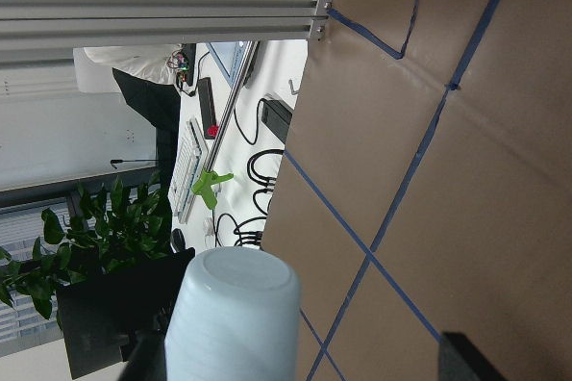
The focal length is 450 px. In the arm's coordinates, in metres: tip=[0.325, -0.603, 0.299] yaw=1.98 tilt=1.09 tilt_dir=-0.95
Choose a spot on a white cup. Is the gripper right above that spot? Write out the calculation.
White cup: pixel (233, 331)
Where the gripper would land: right of the image
Gap right in the image ≈ -0.037 m
Gap up in the image ≈ -0.015 m
Image right, in the arm's axes = (cos(yaw), sin(yaw)) = (cos(1.98), sin(1.98)) = (-0.398, 0.917)
Image up, in the arm's axes = (-sin(yaw), cos(yaw)) = (-0.917, -0.398)
Move = gap right × image right + gap up × image up = -0.037 × (-0.398, 0.917) + (-0.015) × (-0.917, -0.398) = (0.028, -0.028) m
Target = tip + move = (0.325, -0.603) + (0.028, -0.028) = (0.353, -0.631) m
Distance to move = √(0.028² + (-0.028)²) = 0.040 m
Lined up (within 0.02 m)? 0.040 ≥ 0.02, so no
